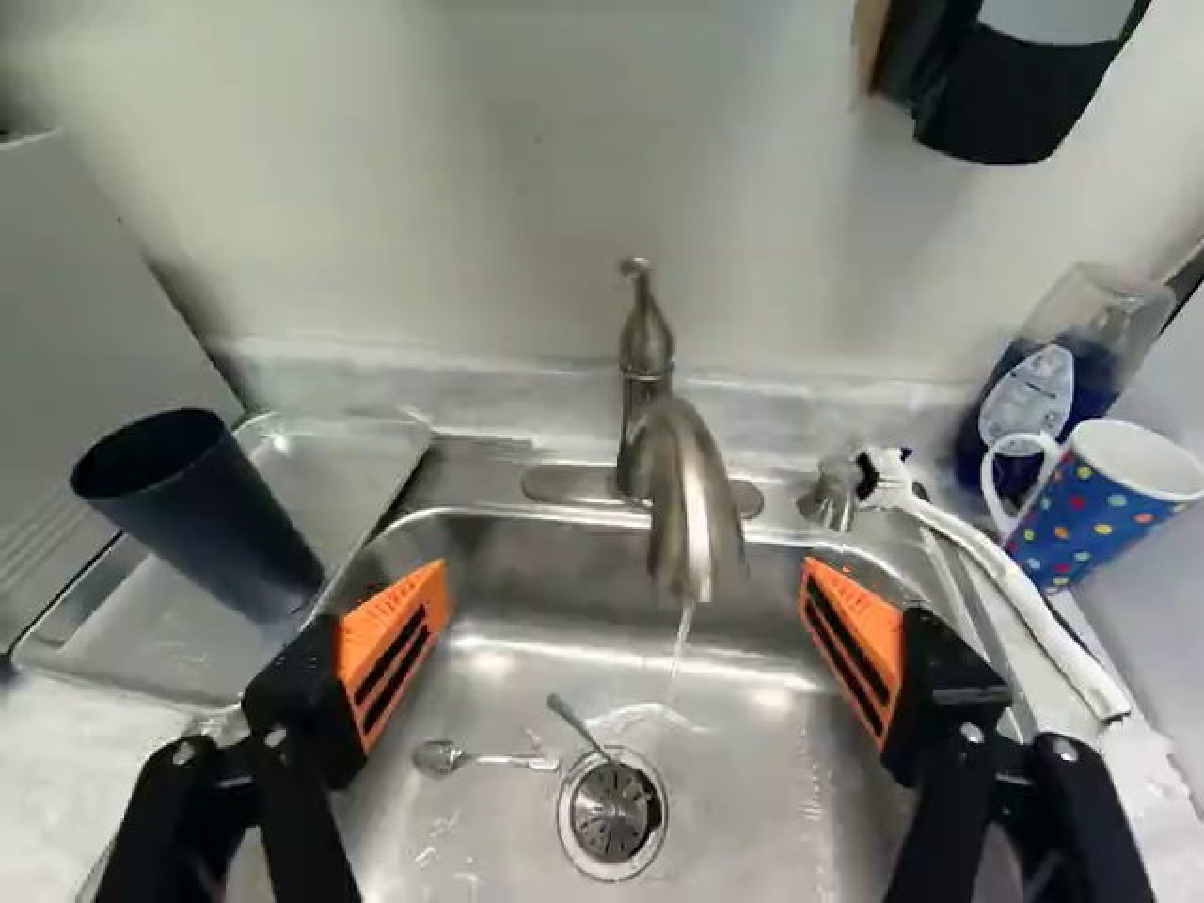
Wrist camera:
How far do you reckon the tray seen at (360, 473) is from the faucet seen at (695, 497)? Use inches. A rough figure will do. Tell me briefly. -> ~17 inches
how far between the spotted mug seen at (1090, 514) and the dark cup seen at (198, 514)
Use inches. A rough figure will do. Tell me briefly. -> 25 inches
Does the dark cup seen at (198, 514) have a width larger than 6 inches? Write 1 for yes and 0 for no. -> 0
